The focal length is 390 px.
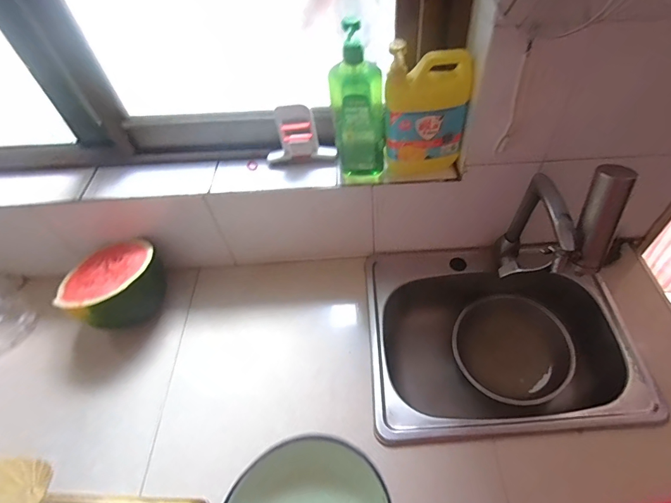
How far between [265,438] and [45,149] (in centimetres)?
74.5

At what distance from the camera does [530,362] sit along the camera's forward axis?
2.784ft

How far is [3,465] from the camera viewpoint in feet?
2.35

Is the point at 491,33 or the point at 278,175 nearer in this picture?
the point at 491,33

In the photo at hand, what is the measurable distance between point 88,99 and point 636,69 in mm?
939

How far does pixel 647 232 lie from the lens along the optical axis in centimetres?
86.2

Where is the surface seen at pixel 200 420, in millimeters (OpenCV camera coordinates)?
(-232, 296, 717)

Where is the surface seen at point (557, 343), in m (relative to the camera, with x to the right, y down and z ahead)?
(0.497, 0.206, 0.833)

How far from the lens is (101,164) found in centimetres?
85.7

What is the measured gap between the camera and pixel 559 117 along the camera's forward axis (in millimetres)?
741

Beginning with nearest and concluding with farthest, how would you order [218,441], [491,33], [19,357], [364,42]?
[491,33], [218,441], [19,357], [364,42]

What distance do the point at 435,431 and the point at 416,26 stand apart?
691mm

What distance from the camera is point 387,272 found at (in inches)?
34.52

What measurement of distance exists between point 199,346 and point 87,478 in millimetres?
259

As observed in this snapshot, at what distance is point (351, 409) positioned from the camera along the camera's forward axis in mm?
696

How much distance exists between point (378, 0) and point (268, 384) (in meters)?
1.03

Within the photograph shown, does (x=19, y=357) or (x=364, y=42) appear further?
(x=364, y=42)

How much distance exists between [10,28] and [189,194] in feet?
1.16

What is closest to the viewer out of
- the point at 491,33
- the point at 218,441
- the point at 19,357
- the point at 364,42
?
the point at 491,33

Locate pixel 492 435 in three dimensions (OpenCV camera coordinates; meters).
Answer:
(0.274, 0.321, 0.661)

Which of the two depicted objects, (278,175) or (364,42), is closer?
(278,175)

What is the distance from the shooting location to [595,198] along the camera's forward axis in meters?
0.55

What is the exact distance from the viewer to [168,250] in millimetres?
910
